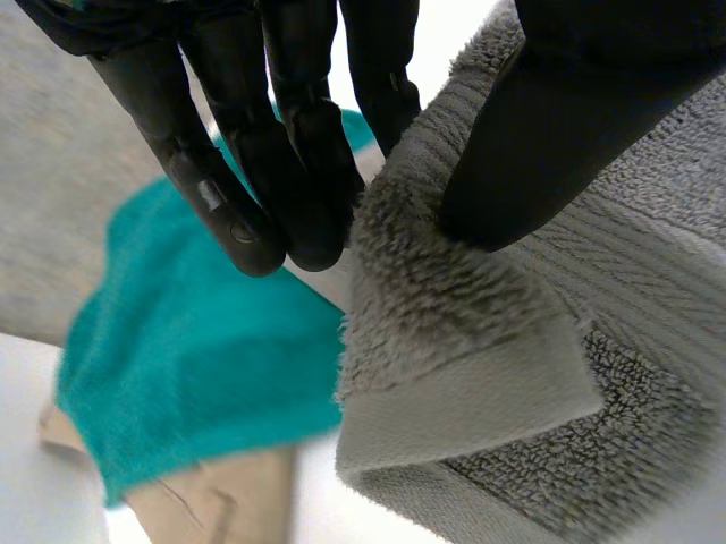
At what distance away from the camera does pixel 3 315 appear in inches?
22.13

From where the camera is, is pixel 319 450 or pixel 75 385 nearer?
pixel 319 450

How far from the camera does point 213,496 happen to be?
25.6 centimetres

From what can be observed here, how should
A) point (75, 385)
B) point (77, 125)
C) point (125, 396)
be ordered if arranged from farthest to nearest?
point (77, 125)
point (75, 385)
point (125, 396)

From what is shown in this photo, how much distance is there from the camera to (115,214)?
0.50 m

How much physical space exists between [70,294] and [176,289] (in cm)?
39.1

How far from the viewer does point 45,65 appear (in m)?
0.49

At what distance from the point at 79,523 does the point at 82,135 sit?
1.390ft

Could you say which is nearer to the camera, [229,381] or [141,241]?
[229,381]

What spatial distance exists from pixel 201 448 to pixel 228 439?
1.9cm

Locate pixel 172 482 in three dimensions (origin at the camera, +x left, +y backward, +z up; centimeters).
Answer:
(11.6, -26.9, -12.6)

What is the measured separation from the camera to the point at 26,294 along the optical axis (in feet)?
1.86

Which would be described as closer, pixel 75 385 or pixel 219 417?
pixel 219 417

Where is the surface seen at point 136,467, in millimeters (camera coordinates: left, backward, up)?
(148, -287, -125)

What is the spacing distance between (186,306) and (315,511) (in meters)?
0.15

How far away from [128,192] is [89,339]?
260 millimetres

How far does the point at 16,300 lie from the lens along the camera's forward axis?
56.4 cm

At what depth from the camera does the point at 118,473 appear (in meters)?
0.31

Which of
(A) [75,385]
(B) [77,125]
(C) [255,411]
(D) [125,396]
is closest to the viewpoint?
(C) [255,411]

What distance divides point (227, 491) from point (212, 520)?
0.02 m

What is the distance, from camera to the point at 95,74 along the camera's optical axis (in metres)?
0.52

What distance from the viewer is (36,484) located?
383mm

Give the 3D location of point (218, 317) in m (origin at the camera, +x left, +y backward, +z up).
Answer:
(0.090, -0.275, -0.026)
